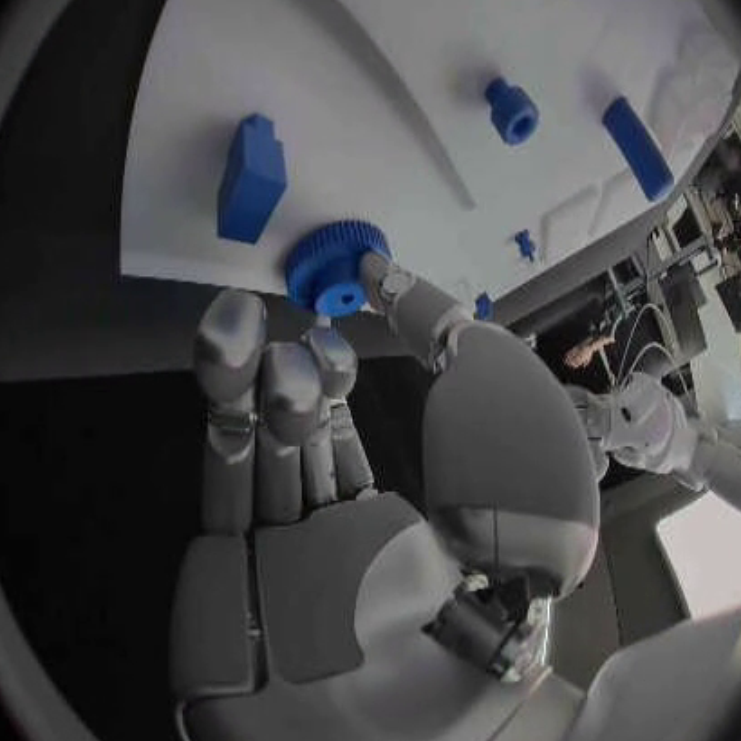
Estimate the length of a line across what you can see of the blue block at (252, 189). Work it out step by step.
Physical span ≈ 2.9 cm
Opposite edges: (239, 240), (270, 121)
Span in pixels = √((270 − 239)² + (240 − 121)²) = 123 px
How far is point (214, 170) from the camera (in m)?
0.060
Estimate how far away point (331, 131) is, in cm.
6.6
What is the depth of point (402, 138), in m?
0.076
